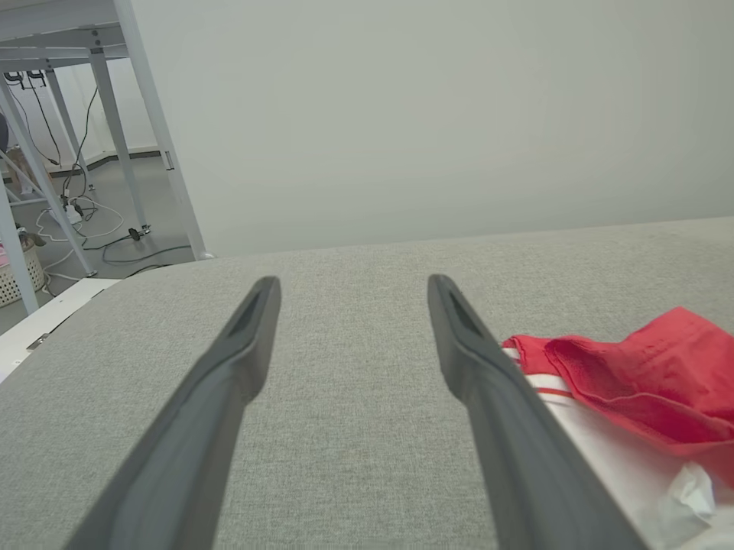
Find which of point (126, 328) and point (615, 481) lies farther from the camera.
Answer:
Point (126, 328) lies farther out.
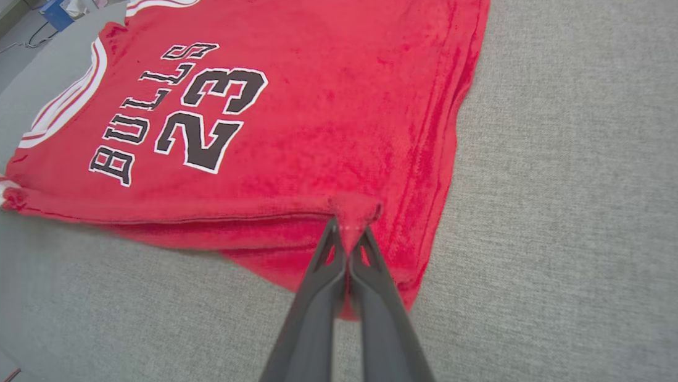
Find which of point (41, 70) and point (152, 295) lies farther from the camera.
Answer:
Point (41, 70) lies farther out.
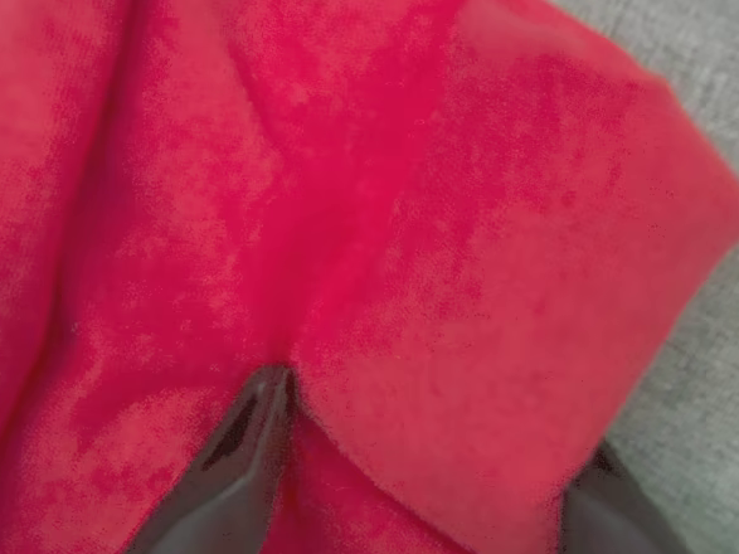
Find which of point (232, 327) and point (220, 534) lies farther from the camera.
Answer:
Point (232, 327) lies farther out.
